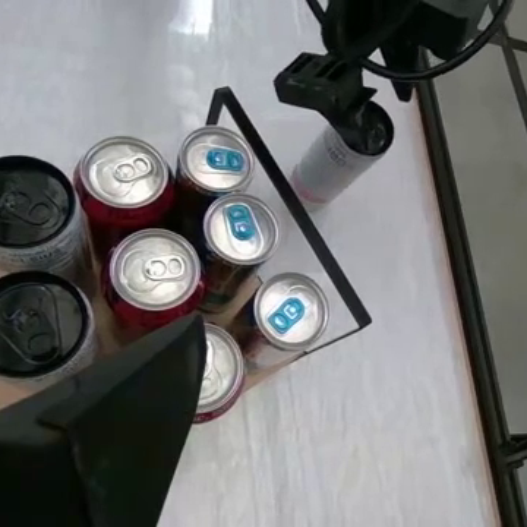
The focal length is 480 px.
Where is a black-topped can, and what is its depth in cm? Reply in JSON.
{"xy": [18, 198], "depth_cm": 25.6}
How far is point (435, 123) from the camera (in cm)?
66.5
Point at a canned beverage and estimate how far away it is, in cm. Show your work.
Pixel: (30, 331)
Endpoints: (30, 273), (30, 382)
Size in the image = 382 - 273 = 109 px
Real size ≈ 5.5 cm
Distance from the camera = focal length × real size / size in the image = 480 × 5.5 / 109 = 24.2 cm
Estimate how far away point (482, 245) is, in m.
1.775
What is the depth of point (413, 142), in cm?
64.9
